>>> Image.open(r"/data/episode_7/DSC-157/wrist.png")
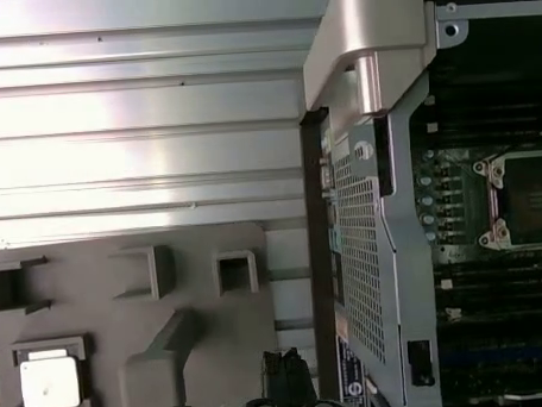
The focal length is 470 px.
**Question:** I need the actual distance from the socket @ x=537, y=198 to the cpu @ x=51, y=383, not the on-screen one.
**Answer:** 39.1 centimetres.

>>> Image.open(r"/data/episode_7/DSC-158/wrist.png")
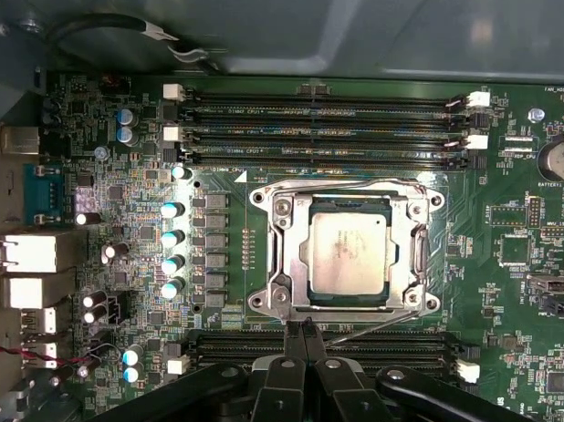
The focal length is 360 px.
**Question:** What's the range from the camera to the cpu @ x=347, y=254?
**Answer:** 18.7 centimetres.

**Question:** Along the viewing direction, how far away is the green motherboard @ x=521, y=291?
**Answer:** 19.8 centimetres.

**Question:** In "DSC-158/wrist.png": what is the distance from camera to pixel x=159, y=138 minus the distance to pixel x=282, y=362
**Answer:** 7.8 centimetres.

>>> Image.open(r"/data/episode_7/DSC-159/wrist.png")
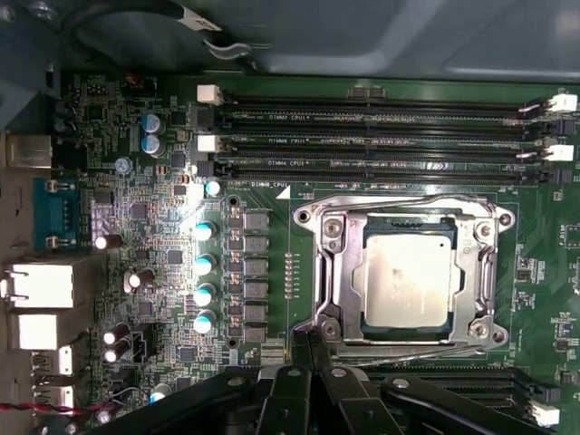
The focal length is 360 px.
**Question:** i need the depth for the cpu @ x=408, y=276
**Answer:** 16.2 centimetres.

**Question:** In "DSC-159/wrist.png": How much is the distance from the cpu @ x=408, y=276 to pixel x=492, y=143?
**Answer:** 7.3 centimetres.

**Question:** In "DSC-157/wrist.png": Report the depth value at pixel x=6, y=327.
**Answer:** 35.2 centimetres.

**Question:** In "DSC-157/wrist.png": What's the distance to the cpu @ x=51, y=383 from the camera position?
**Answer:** 33.8 centimetres.

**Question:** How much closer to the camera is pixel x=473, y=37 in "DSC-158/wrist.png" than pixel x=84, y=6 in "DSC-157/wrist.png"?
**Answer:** 22.7 centimetres.

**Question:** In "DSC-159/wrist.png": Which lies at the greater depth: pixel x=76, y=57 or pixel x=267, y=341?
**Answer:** Pixel x=267, y=341.

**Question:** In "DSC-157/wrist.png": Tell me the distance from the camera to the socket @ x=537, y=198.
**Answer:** 36.3 centimetres.

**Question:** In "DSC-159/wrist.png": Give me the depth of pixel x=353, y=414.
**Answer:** 8.3 centimetres.

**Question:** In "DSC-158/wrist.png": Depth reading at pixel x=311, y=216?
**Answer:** 18.8 centimetres.

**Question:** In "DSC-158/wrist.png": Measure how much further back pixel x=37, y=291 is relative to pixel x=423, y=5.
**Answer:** 4.5 centimetres.

